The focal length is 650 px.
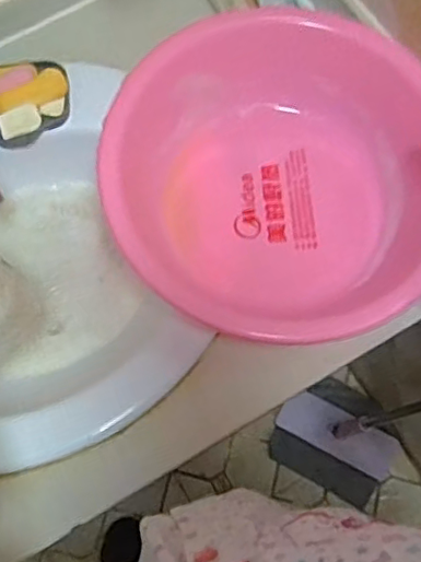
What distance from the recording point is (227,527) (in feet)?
1.525

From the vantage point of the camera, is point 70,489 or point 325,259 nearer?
point 70,489

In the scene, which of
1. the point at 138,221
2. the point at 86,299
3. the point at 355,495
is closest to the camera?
the point at 138,221

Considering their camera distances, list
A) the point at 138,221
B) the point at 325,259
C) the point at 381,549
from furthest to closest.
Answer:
the point at 325,259 > the point at 138,221 > the point at 381,549

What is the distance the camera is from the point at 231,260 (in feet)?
2.251

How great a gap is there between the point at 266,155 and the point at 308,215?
0.280 feet

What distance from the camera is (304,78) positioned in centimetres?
71.4

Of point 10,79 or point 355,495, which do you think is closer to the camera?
point 10,79

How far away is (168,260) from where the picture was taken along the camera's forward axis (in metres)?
0.622

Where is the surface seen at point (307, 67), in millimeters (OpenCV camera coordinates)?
(104, -230, 708)

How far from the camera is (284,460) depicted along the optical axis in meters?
1.359

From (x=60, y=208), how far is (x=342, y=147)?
34.3cm

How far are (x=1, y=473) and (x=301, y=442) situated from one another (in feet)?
2.812

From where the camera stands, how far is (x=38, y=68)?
2.427 feet

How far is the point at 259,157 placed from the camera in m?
0.730

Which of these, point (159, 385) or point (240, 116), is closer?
point (159, 385)

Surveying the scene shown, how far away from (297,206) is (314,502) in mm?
840

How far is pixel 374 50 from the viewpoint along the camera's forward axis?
0.683 meters

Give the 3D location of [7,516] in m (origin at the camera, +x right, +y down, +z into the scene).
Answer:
(-0.193, 0.224, 0.604)

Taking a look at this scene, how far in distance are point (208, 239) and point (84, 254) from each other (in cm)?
17.2

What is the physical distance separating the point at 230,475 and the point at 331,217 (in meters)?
0.803

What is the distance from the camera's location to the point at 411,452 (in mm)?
1366

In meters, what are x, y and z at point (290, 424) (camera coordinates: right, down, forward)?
(0.166, 0.300, 1.365)
